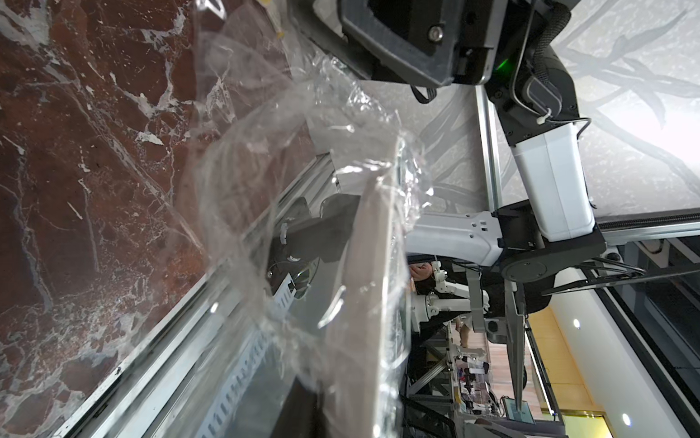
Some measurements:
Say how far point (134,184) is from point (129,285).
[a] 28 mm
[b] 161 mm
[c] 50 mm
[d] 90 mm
d
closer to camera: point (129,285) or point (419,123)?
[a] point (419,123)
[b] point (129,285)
b
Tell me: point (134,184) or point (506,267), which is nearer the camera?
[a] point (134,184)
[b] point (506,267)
a
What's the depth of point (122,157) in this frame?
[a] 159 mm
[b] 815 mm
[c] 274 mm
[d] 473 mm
c
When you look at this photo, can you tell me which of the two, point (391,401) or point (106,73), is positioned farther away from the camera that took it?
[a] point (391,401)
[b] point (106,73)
b
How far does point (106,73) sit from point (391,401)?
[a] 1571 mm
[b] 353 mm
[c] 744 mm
b
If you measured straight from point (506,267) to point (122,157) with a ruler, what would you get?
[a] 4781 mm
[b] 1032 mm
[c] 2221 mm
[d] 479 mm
d
